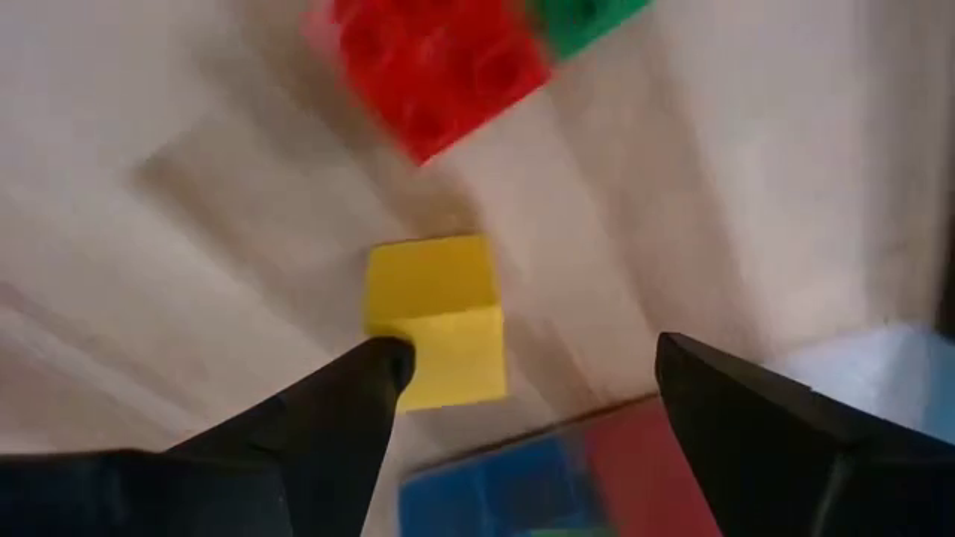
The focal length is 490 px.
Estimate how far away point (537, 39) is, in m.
0.076
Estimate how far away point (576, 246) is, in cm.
12.6
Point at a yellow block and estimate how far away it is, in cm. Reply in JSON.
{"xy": [436, 319], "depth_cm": 10.3}
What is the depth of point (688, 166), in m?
0.117
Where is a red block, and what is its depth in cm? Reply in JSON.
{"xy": [431, 66], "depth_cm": 7.6}
